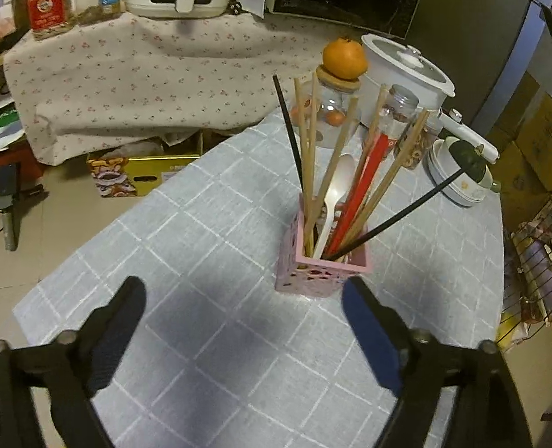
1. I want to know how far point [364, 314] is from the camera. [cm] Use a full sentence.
In this image, the depth of point [364, 314] is roughly 9.8 centimeters.
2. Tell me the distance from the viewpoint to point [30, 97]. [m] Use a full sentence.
Measured from the camera, point [30, 97] is 0.349 meters away.
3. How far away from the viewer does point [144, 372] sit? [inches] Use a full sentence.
From where the picture was taken, point [144, 372] is about 9.1 inches away.
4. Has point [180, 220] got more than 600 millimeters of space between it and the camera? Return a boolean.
false
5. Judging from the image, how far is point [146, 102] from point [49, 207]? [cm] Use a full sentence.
The 3D distance between point [146, 102] and point [49, 207] comes to 39.8 centimeters.
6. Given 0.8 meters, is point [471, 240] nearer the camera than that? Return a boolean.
true
